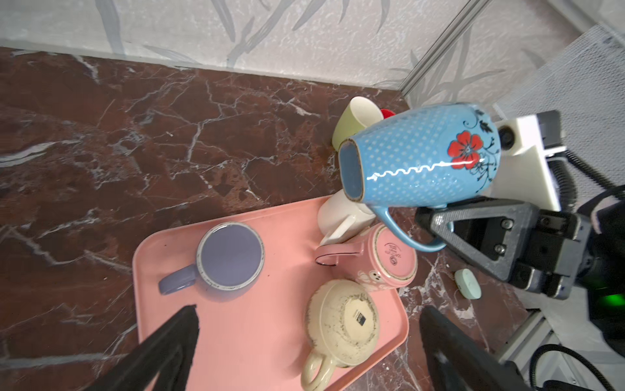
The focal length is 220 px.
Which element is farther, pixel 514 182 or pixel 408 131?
pixel 514 182

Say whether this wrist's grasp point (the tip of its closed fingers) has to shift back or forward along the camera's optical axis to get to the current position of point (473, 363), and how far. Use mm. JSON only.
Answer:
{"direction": "back", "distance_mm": 30}

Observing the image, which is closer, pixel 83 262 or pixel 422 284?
pixel 83 262

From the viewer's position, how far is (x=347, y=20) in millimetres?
530

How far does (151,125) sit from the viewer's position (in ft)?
1.210

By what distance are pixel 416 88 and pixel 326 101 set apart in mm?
404

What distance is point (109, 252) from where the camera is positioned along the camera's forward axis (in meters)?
0.279

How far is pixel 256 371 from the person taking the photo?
0.940ft

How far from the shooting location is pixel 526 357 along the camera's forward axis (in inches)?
18.83

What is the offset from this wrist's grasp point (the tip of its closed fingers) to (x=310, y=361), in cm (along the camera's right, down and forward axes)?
(-0.1, 15.8, 20.0)

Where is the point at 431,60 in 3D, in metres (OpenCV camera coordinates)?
(0.388, -0.406, 0.708)

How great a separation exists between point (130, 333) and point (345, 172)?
0.303 metres

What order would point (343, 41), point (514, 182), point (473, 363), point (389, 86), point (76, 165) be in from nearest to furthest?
point (473, 363) < point (514, 182) < point (76, 165) < point (343, 41) < point (389, 86)

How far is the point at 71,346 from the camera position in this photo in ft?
0.771

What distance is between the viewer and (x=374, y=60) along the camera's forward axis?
2.173 feet

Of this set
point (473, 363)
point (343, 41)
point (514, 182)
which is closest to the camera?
point (473, 363)

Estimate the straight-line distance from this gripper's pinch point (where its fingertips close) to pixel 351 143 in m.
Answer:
0.122

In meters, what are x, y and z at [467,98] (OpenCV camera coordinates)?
(0.465, -0.267, 0.651)

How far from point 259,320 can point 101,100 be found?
409mm

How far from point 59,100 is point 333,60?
1.854ft

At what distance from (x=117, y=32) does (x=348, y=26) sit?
48.0cm

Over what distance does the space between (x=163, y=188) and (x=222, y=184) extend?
0.085 metres

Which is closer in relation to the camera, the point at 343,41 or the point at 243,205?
the point at 243,205

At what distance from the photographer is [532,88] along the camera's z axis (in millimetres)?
502

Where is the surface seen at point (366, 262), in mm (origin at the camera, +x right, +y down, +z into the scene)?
(76, 87, 302)

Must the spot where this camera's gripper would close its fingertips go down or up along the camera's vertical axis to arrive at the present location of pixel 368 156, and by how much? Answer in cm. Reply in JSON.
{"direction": "up", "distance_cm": 7.7}

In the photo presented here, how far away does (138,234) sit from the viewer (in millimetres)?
299
